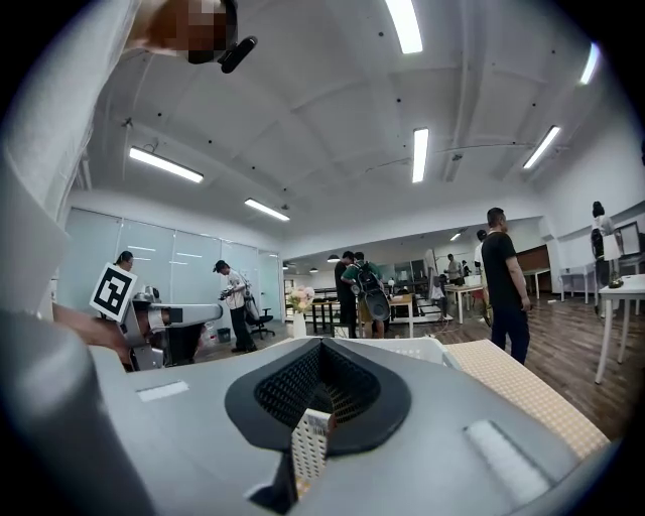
**Question:** Of the two, the spot at pixel column 262, row 157 and the spot at pixel column 292, row 249, which one is farther back?
a) the spot at pixel column 262, row 157
b) the spot at pixel column 292, row 249
**Answer:** b

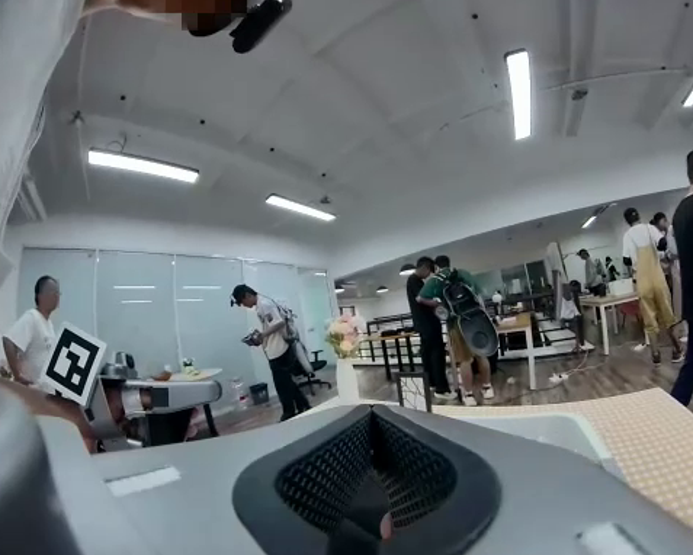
**Question:** Of the two, the spot at pixel column 378, row 217 and the spot at pixel column 493, row 134, which one is farther back?
a) the spot at pixel column 493, row 134
b) the spot at pixel column 378, row 217
**Answer:** b

